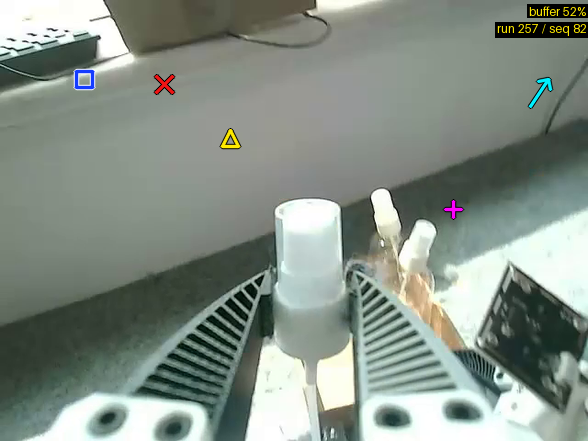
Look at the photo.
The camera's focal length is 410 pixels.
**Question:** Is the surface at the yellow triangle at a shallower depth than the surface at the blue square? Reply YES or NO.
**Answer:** NO

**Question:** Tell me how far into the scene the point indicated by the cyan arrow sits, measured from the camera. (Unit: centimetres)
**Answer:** 64.6

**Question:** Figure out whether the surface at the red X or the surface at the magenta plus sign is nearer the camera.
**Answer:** surface at the red X

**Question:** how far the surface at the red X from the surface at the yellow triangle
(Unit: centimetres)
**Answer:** 9.8

